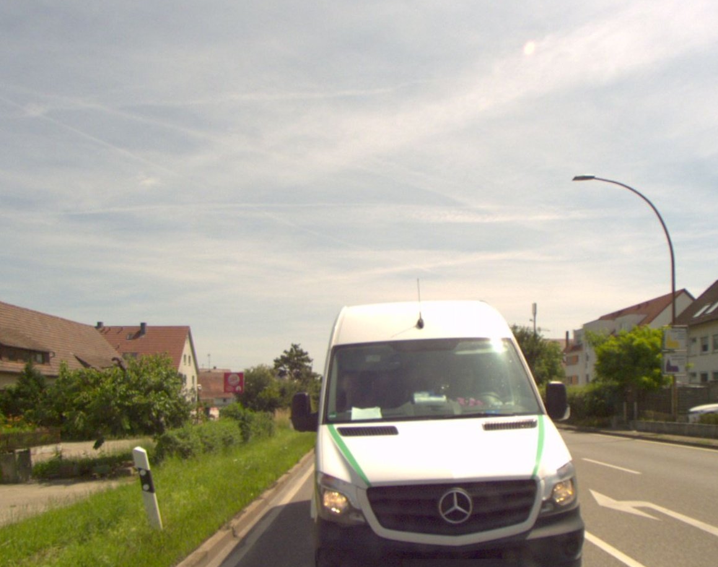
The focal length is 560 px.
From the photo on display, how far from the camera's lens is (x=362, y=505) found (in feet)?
11.0

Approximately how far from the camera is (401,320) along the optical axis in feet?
18.3

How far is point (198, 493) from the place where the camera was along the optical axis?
354 inches

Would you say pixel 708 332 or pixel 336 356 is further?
pixel 708 332

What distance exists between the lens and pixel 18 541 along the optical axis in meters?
7.15

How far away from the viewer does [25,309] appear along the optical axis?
4874 centimetres

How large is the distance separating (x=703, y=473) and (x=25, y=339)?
44.7m

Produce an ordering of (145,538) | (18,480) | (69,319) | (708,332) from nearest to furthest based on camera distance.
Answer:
(145,538), (18,480), (708,332), (69,319)

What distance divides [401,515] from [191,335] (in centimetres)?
7458

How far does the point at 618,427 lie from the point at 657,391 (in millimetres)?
2392

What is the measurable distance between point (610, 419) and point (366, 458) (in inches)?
955

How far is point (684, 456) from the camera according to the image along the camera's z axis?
13845 millimetres

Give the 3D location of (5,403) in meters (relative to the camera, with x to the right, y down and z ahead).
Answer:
(-21.40, 7.35, 33.87)

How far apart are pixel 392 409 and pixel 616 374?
21.5 metres

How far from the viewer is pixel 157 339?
236ft

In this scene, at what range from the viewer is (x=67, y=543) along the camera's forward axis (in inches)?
266

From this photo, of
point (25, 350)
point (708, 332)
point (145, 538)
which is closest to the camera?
point (145, 538)

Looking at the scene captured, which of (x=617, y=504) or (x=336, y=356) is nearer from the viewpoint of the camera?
(x=336, y=356)

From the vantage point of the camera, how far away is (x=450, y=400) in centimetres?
572

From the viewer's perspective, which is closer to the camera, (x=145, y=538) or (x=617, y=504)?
(x=145, y=538)

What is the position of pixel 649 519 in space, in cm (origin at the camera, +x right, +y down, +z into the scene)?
(384, 307, 686)

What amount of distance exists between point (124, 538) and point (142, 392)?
1147 centimetres

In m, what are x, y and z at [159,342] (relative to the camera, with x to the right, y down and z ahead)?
(-24.99, 7.76, 71.54)
